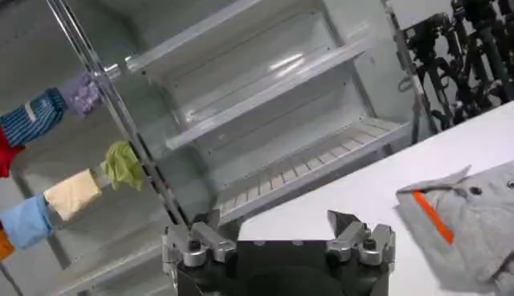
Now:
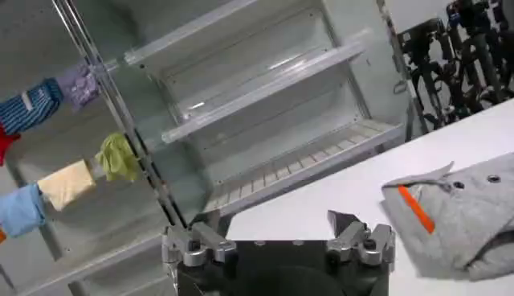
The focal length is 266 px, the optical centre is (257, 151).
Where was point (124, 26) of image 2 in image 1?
[125, 32]
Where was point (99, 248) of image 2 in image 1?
[107, 256]
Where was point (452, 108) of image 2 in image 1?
[460, 104]
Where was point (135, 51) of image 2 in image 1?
[136, 59]
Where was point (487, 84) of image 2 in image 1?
[495, 78]
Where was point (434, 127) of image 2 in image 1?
[441, 124]
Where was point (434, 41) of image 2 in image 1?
[439, 36]
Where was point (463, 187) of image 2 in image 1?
[480, 193]
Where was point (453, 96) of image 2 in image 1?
[459, 91]
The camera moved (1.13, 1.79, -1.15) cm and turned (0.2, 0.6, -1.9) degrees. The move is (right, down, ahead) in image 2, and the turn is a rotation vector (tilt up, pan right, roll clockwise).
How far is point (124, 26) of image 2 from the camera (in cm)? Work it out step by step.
In image 1: (125, 32)
Lens distortion: small
With the camera's turn undone = (125, 32) rotated by (-0.2, -0.6, 1.9) degrees = (126, 28)
Shift in x = 126 - 124 = 2 px, too small to triangulate
Estimated depth ~ 126.5 cm
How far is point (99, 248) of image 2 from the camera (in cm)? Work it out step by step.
In image 1: (107, 256)
Lens distortion: small
With the camera's turn undone = (107, 256) rotated by (-0.2, -0.6, 1.9) degrees = (100, 253)
Shift in y = 253 - 248 = 5 px, too small to triangulate
Estimated depth ~ 131.1 cm
